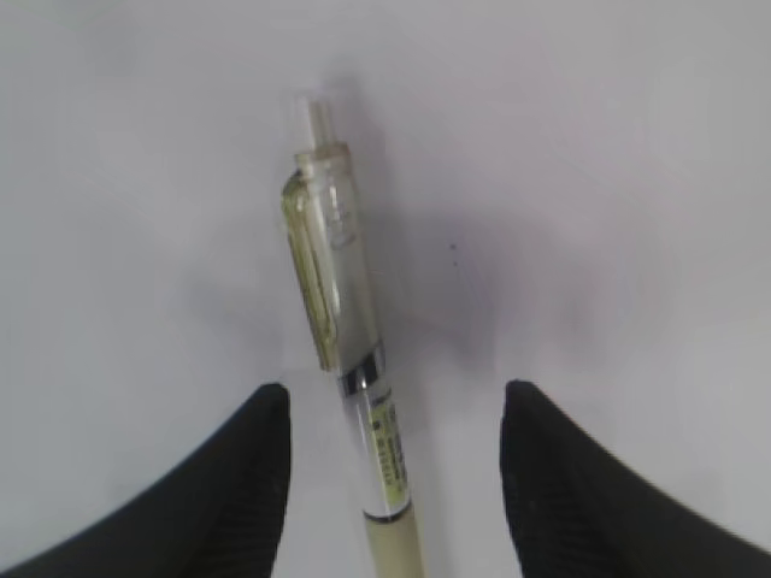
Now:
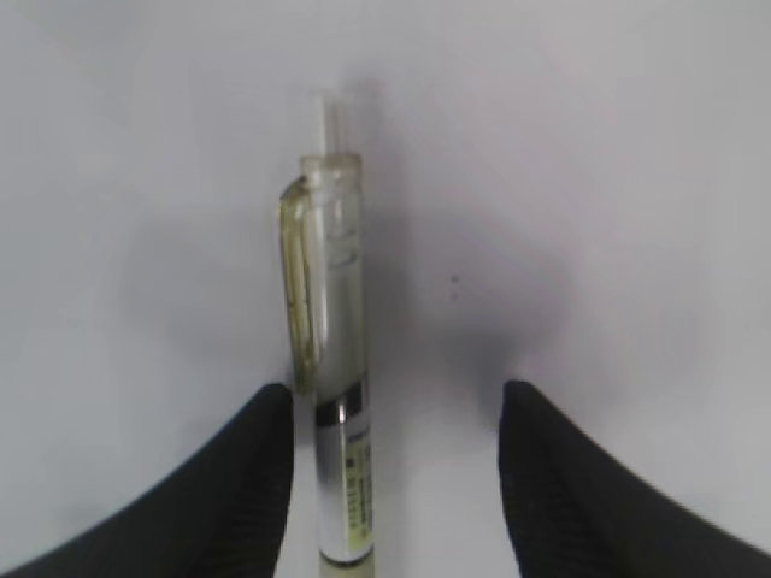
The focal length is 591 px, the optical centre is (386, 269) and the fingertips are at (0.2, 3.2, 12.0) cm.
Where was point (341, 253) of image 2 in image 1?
[341, 234]
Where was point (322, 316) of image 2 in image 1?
[333, 295]
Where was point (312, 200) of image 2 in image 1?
[309, 190]
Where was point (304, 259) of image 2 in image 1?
[311, 248]
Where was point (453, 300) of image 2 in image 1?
[455, 266]
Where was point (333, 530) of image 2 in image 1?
[369, 488]
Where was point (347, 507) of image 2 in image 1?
[380, 466]
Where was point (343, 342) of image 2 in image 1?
[354, 319]
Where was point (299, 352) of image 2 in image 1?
[318, 331]
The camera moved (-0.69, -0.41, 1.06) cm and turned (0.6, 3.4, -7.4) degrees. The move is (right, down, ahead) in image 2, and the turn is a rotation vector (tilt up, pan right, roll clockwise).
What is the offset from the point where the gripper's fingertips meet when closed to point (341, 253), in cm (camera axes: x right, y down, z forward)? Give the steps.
Match in image 1: (341, 234)
Lens distortion: small
Corrected for the turn = (341, 234) rotated by (-0.6, -3.4, 7.4) degrees = (310, 232)
Parallax in x = 310 − 341 = -31 px
Pixels from centre = 310 − 386 = -76 px
Depth = (focal length × move right − pixels from centre × move ahead) / parallax = (591 × (-0.69) − (-76) × 1.06) / (-31) = (-407.79 − (-80.56)) / (-31) = -327.23 / (-31) = 10.6 cm
Right of the camera = (x − centre x) × depth / focal length = (341 − 386) × 10.6 / 591 = -0.8 cm
Down from the camera = (y − centre y) × depth / focal length = (253 − 269) × 10.6 / 591 = -0.3 cm
Offset = (right, down, depth) − fingertips = (-0.8, -0.3, 10.6) − (0.2, 3.2, 12.0) = (-1.0, -3.5, -1.4) cm
Between the fingers? no
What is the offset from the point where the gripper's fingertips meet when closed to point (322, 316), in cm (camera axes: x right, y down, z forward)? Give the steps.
Match in image 1: (333, 295)
Lens distortion: small
Corrected for the turn = (333, 295) rotated by (-0.6, -3.4, 7.4) degrees = (294, 292)
Parallax in x = 294 − 322 = -28 px
Pixels from centre = 294 − 386 = -92 px
Depth = (focal length × move right − pixels from centre × move ahead) / parallax = (591 × (-0.69) − (-92) × 1.06) / (-28) = (-407.79 − (-97.52)) / (-28) = -310.27 / (-28) = 11.1 cm
Right of the camera = (x − centre x) × depth / focal length = (322 − 386) × 11.1 / 591 = -1.2 cm
Down from the camera = (y − centre y) × depth / focal length = (316 − 269) × 11.1 / 591 = 0.9 cm
Offset = (right, down, depth) − fingertips = (-1.2, 0.9, 11.1) − (0.2, 3.2, 12.0) = (-1.4, -2.3, -0.9) cm
Between the fingers? no
